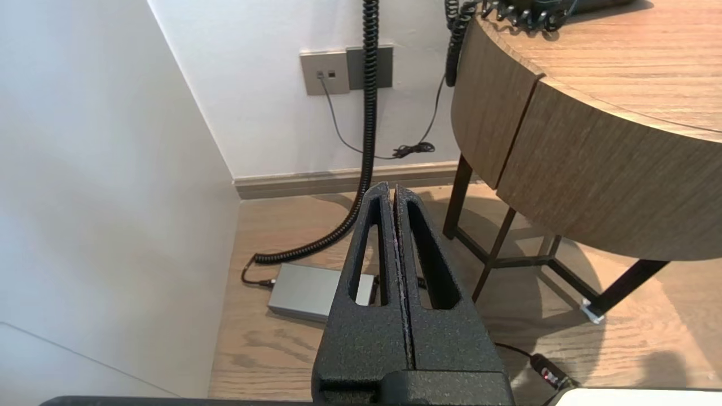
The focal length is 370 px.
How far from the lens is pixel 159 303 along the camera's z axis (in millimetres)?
538

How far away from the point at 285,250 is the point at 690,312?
2.787ft

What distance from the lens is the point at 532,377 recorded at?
663mm

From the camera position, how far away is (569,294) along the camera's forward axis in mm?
760

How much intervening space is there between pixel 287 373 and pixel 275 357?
0.132 feet

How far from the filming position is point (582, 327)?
71.4 cm

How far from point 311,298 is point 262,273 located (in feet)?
0.529

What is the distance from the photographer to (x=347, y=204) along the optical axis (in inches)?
36.06

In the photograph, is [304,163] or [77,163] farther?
[304,163]

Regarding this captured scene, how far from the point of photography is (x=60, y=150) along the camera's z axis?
0.374 meters

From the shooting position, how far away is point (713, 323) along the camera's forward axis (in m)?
0.701

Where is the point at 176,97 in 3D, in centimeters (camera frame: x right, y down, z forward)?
(-32.6, -19.1, 63.2)

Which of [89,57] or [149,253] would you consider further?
[149,253]

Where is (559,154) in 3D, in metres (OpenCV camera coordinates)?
(0.172, -0.046, 0.317)

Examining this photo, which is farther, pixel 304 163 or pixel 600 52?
pixel 304 163

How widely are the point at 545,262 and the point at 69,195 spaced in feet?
2.671

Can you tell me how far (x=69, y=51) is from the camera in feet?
1.290

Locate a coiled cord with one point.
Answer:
(369, 113)
